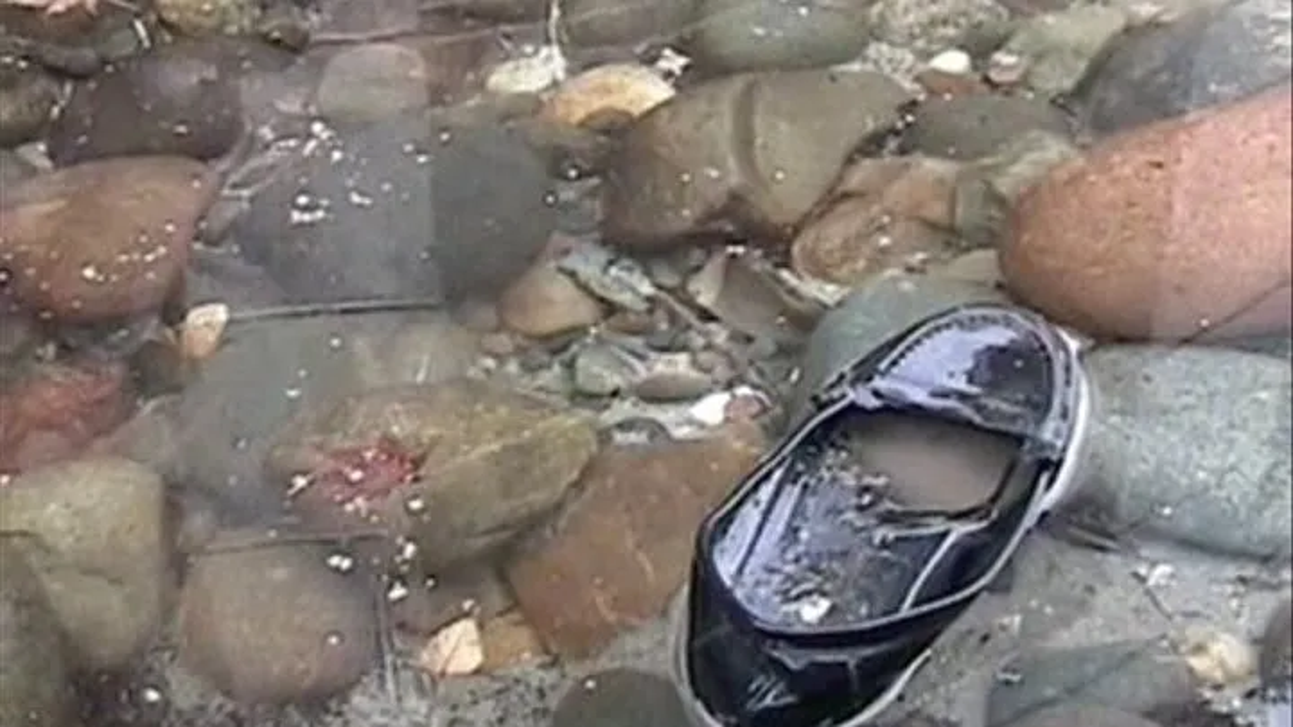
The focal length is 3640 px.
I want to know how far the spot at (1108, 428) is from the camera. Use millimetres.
About 1412 mm.
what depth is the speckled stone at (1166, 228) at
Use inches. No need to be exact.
It's roughly 56 in from the lens.
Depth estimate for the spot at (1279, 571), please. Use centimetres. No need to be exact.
Depth: 133 cm.
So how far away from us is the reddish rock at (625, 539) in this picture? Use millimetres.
Its depth is about 1524 mm.
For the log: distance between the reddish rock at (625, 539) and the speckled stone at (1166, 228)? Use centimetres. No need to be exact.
Best guess: 27 cm.
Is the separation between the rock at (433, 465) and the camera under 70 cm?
No
